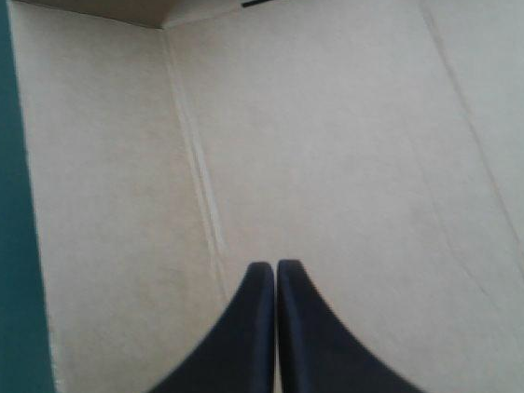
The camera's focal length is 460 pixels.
Give the horizontal offset in the image from the fingertips to the teal-green cover seen at (14, 372).
=> Left: 6.2 in.
would 3 in of forward travel leave the gripper short of the teal-green cover seen at (14, 372)
=> Yes.
Given the wrist camera frame, should the end effector be moved up or down to point directly at the teal-green cover seen at (14, 372)?
=> Down.
